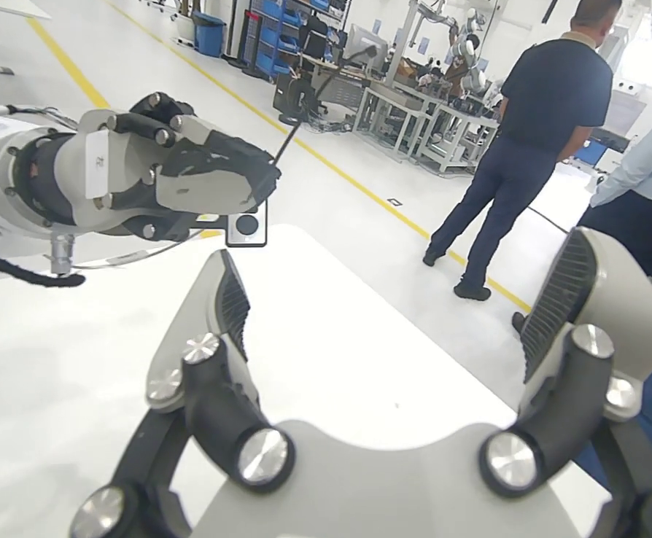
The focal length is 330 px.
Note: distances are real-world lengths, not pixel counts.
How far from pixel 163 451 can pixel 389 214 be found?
2659 mm

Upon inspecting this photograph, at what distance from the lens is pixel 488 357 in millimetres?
1648

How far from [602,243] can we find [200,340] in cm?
10.7

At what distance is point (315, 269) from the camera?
2.605ft

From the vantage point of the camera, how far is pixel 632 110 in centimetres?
406.8

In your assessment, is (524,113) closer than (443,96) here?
Yes

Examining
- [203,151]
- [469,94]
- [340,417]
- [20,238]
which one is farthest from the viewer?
[469,94]

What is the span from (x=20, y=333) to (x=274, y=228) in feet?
1.556

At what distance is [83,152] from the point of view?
21.2cm

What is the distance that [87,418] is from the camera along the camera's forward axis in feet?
1.549

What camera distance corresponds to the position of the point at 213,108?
332.4cm

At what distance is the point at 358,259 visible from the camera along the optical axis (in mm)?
2049

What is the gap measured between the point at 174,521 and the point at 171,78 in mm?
4406

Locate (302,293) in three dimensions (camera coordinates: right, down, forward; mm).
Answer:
(-41, 46, 719)

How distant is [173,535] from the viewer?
0.228 ft

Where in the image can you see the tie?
[281, 152]

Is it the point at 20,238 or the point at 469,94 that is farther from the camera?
the point at 469,94

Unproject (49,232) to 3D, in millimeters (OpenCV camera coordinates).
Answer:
(-180, -28, 259)
